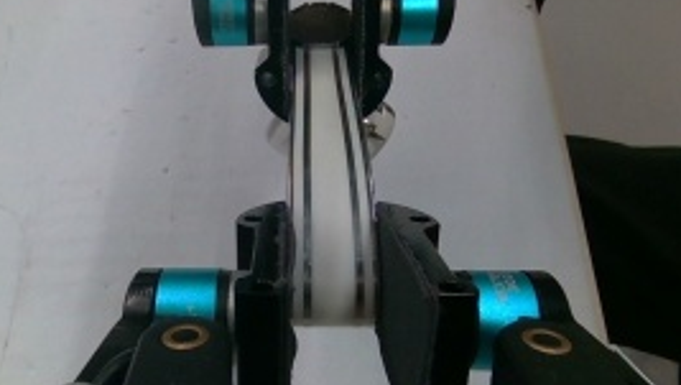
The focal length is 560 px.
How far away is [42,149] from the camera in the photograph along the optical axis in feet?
0.912

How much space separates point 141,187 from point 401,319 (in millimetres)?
219

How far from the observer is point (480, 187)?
28.2cm

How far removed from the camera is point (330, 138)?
0.098 metres

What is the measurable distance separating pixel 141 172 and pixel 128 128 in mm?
28

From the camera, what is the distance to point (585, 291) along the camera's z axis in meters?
0.261

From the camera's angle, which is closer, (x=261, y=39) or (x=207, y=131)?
(x=261, y=39)

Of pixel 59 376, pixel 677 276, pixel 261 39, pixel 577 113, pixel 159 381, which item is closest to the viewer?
pixel 159 381

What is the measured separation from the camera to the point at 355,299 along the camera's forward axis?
8.8 centimetres

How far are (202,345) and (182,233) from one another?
20.3cm

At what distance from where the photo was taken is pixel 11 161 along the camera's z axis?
10.78 inches

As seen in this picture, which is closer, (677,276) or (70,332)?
(70,332)

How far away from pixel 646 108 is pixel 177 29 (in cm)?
97.0

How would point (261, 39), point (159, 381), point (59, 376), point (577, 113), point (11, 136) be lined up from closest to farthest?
point (159, 381)
point (261, 39)
point (59, 376)
point (11, 136)
point (577, 113)

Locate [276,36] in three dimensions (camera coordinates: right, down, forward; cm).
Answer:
(-1.5, -3.6, 13.1)

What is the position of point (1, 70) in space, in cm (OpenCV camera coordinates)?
(-19.4, -7.1, 30.0)

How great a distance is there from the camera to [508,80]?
31.3 centimetres

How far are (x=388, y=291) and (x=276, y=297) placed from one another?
0.020 m

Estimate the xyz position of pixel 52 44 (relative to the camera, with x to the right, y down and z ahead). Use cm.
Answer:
(-16.8, -8.7, 31.0)

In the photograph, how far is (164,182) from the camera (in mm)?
273

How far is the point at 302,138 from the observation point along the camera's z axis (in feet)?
0.322

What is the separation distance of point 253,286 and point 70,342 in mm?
199

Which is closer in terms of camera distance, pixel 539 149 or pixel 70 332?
pixel 70 332
